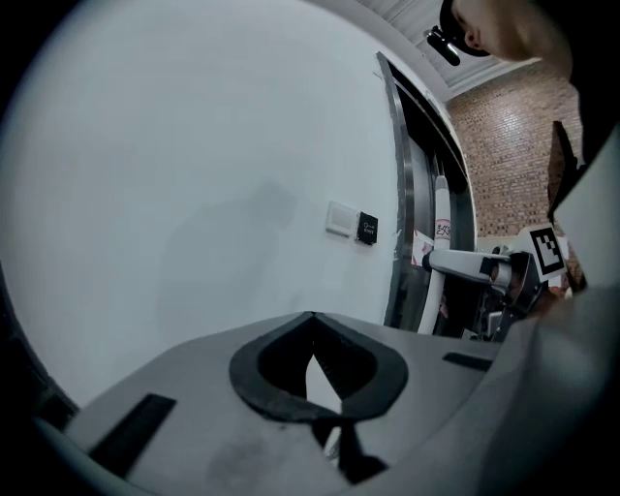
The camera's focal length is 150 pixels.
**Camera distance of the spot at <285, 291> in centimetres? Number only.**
33.6

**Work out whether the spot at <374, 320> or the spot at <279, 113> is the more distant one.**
spot at <374, 320>

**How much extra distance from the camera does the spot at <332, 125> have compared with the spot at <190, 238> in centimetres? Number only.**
15.5

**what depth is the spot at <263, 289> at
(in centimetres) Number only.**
31.6

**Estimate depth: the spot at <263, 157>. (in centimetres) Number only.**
32.0

